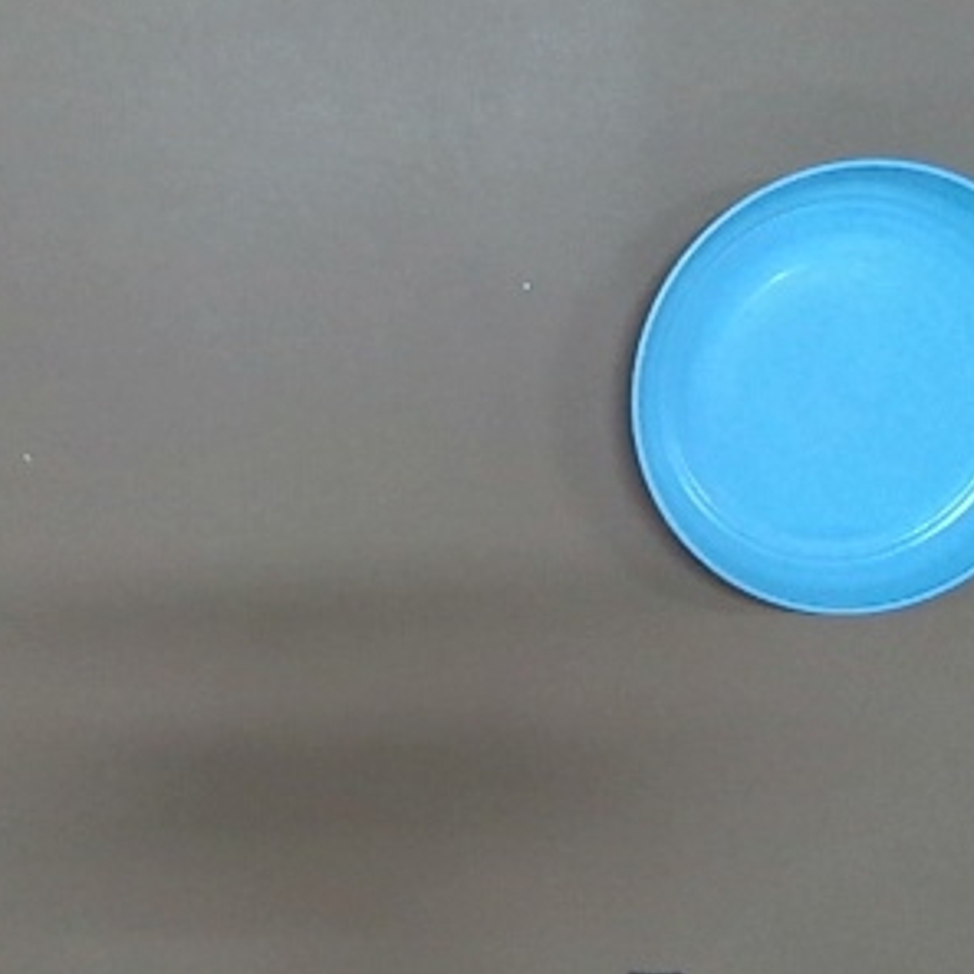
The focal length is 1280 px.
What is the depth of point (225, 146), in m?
0.556
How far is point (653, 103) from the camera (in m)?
0.551
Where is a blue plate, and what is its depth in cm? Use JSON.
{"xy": [860, 357], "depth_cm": 56.6}
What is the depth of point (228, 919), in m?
0.621
